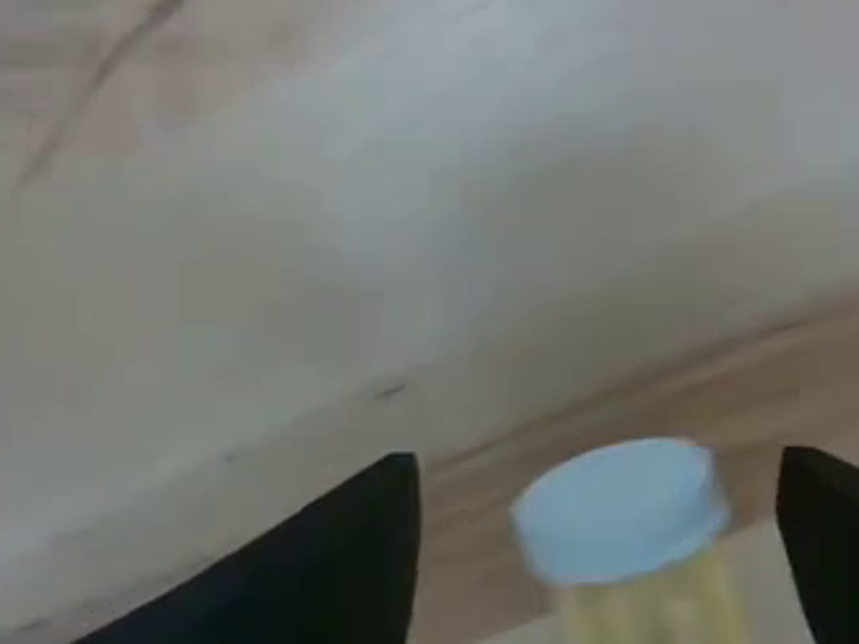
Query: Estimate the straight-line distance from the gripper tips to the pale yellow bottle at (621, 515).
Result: 0.7 centimeters
